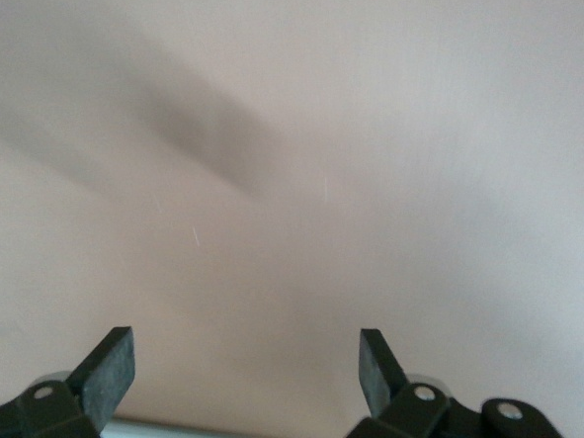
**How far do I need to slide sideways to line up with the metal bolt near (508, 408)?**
7.1 cm right, more or less.

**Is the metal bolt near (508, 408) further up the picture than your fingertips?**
No.

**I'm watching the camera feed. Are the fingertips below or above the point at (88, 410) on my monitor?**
The fingertips appear above the point at (88, 410) in the picture.

